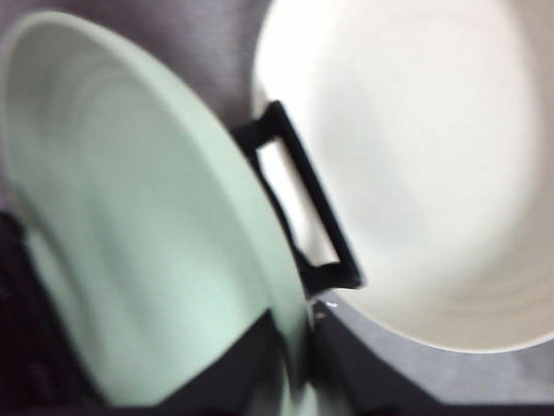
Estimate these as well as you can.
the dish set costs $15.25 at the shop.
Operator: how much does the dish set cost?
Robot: $15.25
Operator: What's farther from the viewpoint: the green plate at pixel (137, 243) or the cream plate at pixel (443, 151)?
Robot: the cream plate
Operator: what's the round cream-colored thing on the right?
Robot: it looks like a plate or a shallow bowl.
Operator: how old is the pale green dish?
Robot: i can't tell its age from a photo.
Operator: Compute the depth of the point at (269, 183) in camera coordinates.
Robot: 287 mm
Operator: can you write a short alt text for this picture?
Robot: a pale green plate tilted on its side next to a cream dish, with a black frame-like piece between them.
